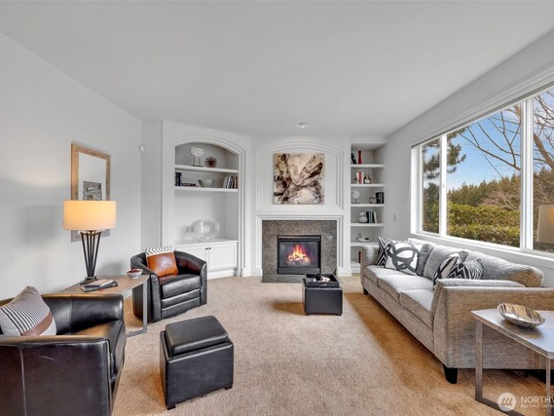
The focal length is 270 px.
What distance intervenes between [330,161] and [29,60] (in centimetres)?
423

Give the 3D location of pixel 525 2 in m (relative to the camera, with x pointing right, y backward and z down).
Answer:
(1.58, -1.75, -1.31)

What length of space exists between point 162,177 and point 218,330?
296cm

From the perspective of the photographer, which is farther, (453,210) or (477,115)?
(453,210)

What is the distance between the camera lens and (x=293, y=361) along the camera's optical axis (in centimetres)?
227

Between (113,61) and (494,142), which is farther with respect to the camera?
(494,142)

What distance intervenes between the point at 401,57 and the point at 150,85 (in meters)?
2.51

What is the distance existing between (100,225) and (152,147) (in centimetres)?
210

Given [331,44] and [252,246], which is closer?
[331,44]

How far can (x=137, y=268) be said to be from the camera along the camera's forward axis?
3.13 meters

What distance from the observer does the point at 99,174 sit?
326 cm

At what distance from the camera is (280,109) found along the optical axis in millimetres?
3680

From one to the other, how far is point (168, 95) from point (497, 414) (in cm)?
403

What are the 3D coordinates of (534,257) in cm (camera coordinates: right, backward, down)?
(212, -227, 41)

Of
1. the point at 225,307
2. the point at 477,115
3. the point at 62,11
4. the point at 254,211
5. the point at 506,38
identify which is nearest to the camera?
the point at 62,11

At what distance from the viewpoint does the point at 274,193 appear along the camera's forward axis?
510 centimetres

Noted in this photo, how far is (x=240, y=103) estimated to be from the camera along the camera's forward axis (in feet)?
11.4

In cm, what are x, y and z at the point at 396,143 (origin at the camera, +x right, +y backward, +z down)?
(210, -482, -113)

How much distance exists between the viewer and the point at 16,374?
1261mm

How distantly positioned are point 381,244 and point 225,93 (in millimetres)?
2856

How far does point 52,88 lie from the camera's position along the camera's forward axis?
2534 mm

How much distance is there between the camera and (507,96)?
2508 millimetres

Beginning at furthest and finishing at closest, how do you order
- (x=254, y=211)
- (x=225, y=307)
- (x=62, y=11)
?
(x=254, y=211), (x=225, y=307), (x=62, y=11)
